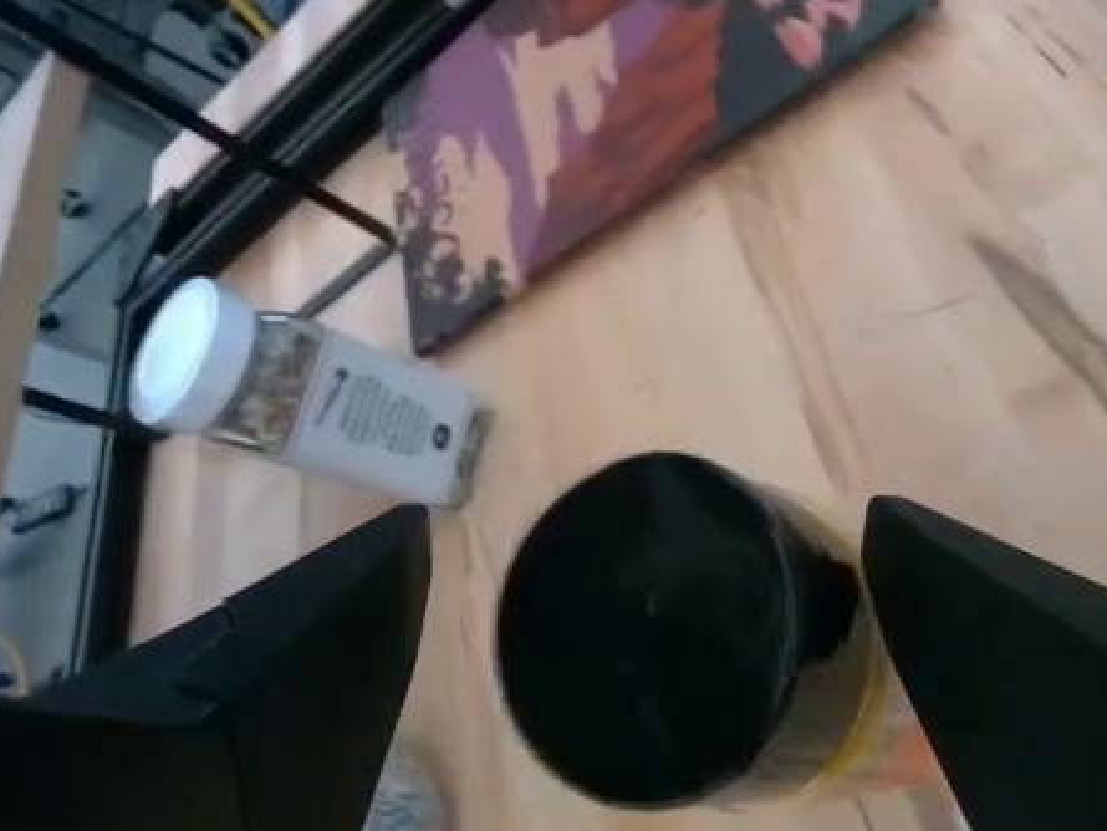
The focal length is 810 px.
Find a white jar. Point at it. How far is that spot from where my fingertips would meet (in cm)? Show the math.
Where the fingertips would meet: at (660, 537), depth ≈ 11.0 cm
White jar: at (250, 376), depth ≈ 22.2 cm
Ahead = object depth − fingertip depth = 22.2 − 11.0 = 11.2 cm
Right of the fingertips ≈ -10.3 cm
Down from the fingertips ≈ -2.4 cm
Straight-line distance = √(ahead² + right² + down²) = √(11.2² + (-10.3)² + (-2.4)²) = 15.4 cm
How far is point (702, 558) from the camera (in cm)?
10.0
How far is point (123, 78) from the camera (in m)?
0.285
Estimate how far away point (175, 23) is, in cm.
242.6
